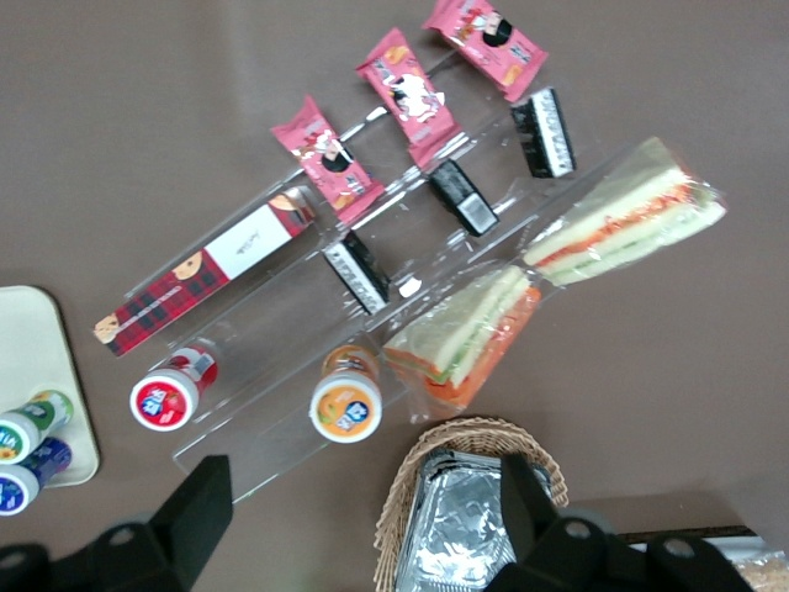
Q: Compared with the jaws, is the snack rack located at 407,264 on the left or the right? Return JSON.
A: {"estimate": "right"}
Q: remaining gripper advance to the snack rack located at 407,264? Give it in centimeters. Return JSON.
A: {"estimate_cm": 42.6}
